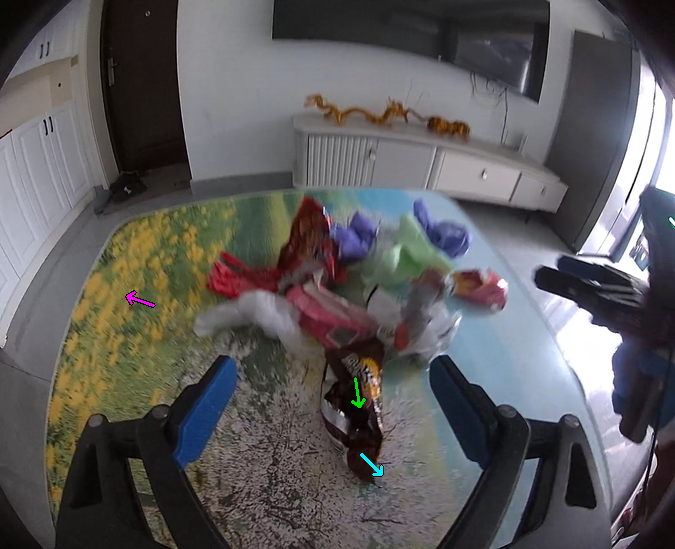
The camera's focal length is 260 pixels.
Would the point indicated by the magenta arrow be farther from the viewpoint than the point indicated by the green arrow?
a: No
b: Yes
b
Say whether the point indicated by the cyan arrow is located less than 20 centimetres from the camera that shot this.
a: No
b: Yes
b
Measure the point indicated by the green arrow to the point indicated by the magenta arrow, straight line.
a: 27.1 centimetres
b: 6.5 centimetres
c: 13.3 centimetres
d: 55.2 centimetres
a
